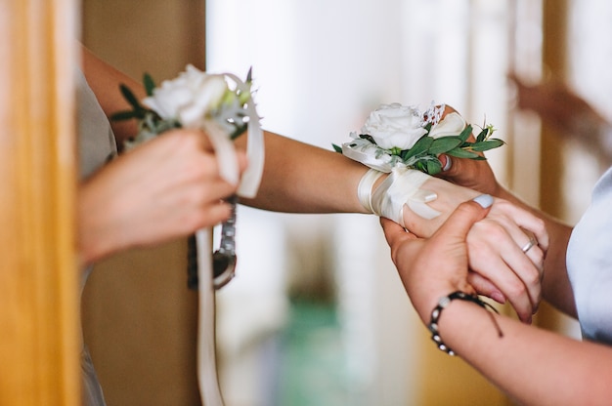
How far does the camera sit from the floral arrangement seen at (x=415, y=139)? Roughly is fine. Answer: 88 centimeters
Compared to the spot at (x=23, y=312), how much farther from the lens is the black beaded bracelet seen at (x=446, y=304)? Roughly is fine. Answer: 17 centimeters
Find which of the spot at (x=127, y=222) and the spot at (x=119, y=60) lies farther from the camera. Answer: The spot at (x=119, y=60)
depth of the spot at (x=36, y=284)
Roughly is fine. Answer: 62 centimeters
